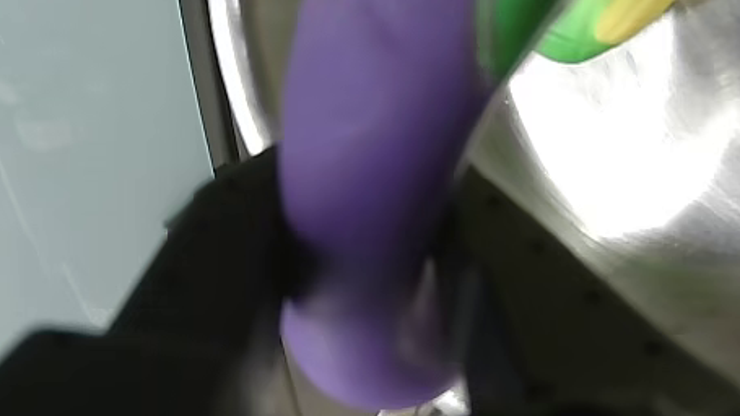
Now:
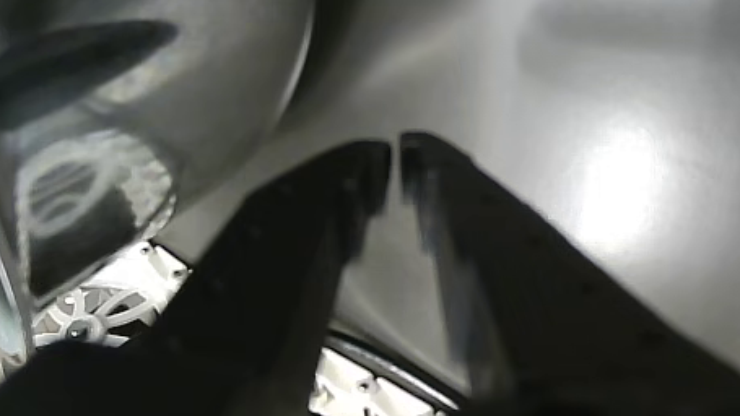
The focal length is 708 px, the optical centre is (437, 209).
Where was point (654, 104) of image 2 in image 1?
out of view
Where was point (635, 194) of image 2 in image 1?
out of view
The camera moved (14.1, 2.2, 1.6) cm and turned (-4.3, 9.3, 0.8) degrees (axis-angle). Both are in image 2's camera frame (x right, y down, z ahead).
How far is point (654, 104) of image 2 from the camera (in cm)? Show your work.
In image 1: out of view, so can't triangulate
Depth by eye ≈ 13.1 cm
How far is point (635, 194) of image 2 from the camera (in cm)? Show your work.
In image 1: out of view, so can't triangulate
Depth by eye ≈ 14.4 cm
